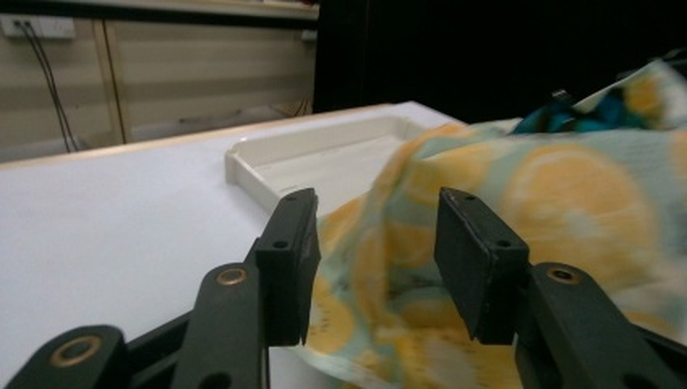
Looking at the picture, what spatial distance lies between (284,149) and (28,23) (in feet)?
3.056

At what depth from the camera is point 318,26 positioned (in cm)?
135.7

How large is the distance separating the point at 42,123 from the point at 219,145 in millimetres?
941

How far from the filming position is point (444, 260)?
0.095 m

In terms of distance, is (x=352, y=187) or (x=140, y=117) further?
(x=140, y=117)

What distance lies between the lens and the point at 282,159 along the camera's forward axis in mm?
463

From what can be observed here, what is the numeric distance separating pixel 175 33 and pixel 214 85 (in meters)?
0.226

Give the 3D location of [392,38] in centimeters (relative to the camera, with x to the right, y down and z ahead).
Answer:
(18.1, -57.1, 128.3)

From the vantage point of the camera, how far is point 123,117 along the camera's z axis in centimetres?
117.5

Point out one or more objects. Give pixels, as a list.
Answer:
- tray (245,158)

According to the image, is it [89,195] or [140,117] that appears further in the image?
[140,117]

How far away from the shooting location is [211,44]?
4.033 ft

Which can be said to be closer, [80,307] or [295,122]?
[80,307]

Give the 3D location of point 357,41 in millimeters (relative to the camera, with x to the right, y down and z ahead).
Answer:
(52, -577, 1323)

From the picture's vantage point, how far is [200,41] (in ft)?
3.938

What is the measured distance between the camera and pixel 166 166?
40.6 centimetres

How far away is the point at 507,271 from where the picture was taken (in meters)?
0.072

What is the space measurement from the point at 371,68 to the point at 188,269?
1.256 metres
